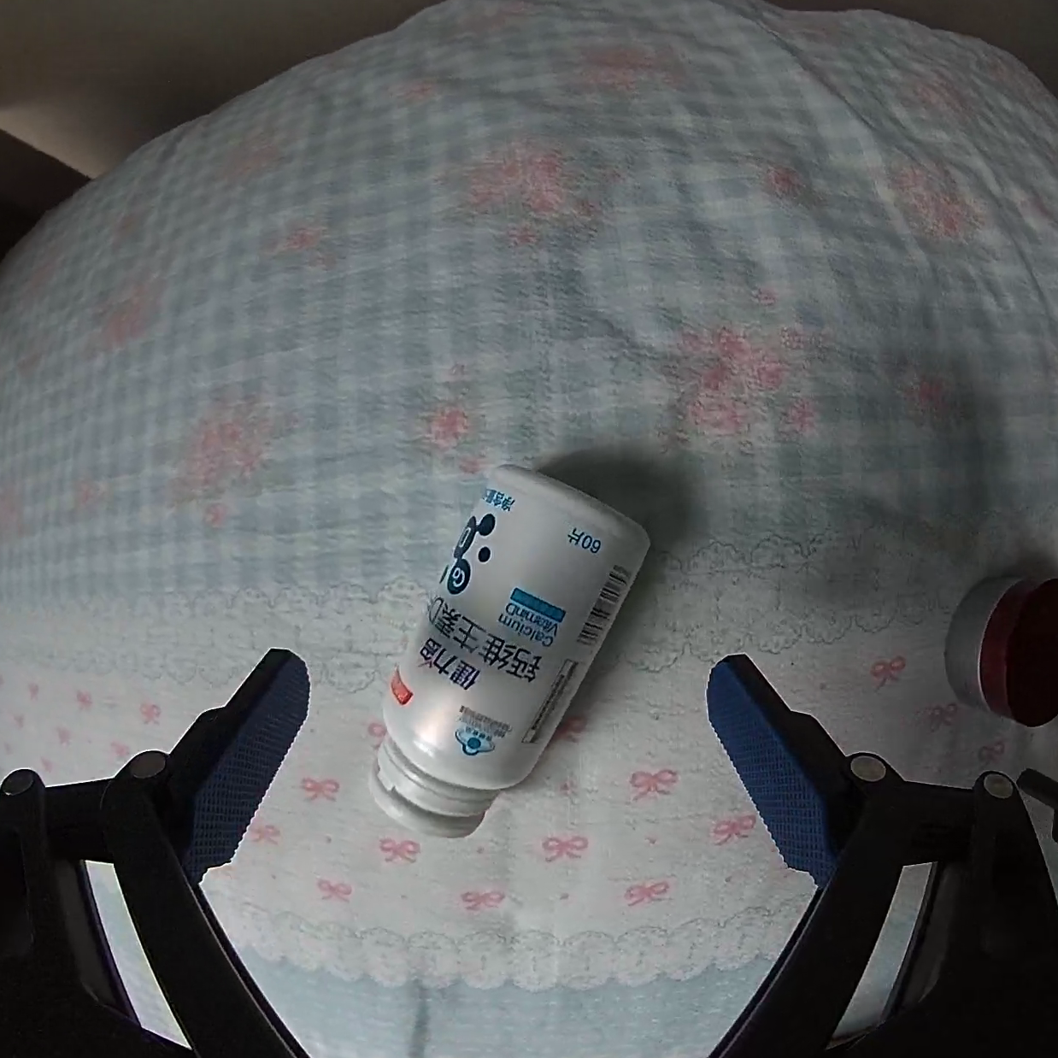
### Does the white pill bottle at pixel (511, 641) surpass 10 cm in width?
no

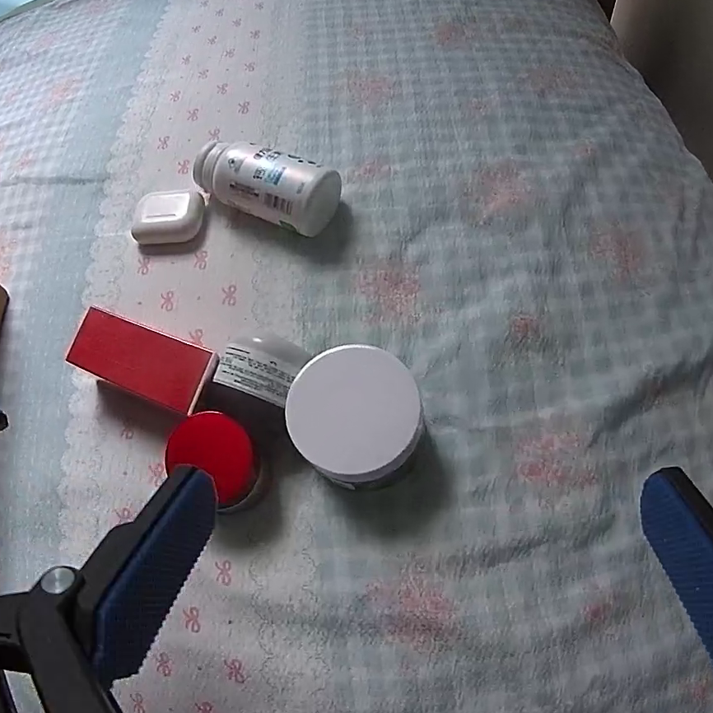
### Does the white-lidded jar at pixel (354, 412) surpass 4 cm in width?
yes

